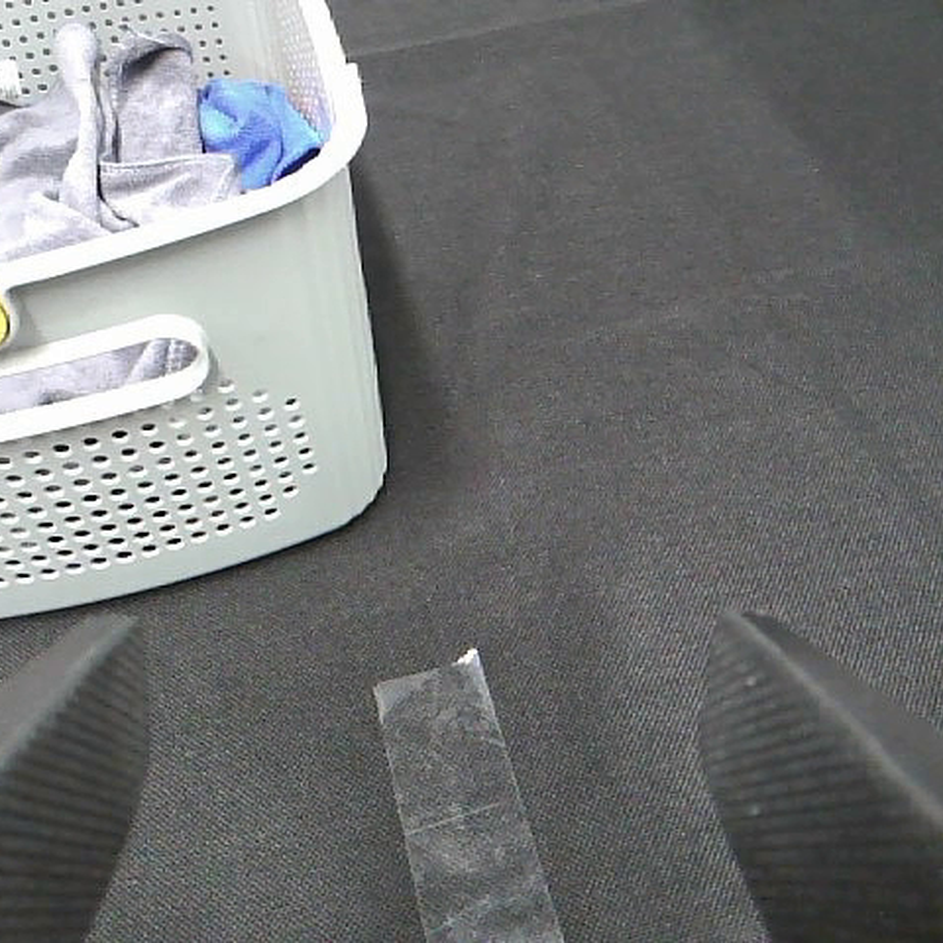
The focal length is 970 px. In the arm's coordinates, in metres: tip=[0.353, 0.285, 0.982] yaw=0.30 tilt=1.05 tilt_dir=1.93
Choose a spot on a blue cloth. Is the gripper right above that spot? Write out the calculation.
Blue cloth: pixel (254, 130)
Spot straight below the gripper: below the picture
Gap right in the picture ≈ -0.099 m
Gap up in the picture ≈ 0.380 m
Picture right, in the arm's axes = (cos(yaw), sin(yaw)) = (cos(0.30), sin(0.30)) = (0.955, 0.296)
Picture up, in the arm's axes = (-sin(yaw), cos(yaw)) = (-0.296, 0.955)
Move = gap right × picture right + gap up × picture up = -0.099 × (0.955, 0.296) + 0.380 × (-0.296, 0.955) = (-0.207, 0.334) m
New position = tip + move = (0.353, 0.285) + (-0.207, 0.334) = (0.146, 0.619) m
Length of the move = √((-0.207)² + 0.334²) = 0.393 m
Lined up (within 0.02 m)? 0.393 ≥ 0.02, so no
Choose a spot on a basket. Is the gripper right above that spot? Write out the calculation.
Basket: pixel (110, 494)
Spot straight below the gripper: below the picture
Gap right in the picture ≈ -0.128 m
Gap up in the picture ≈ 0.158 m
Picture right, in the arm's axes = (cos(yaw), sin(yaw)) = (cos(0.30), sin(0.30)) = (0.955, 0.296)
Picture up, in the arm's axes = (-sin(yaw), cos(yaw)) = (-0.296, 0.955)
Move = gap right × picture right + gap up × picture up = -0.128 × (0.955, 0.296) + 0.158 × (-0.296, 0.955) = (-0.169, 0.113) m
New position = tip + move = (0.353, 0.285) + (-0.169, 0.113) = (0.184, 0.398) m
Length of the move = √((-0.169)² + 0.113²) = 0.203 m
Lined up (within 0.02 m)? 0.203 ≥ 0.02, so no
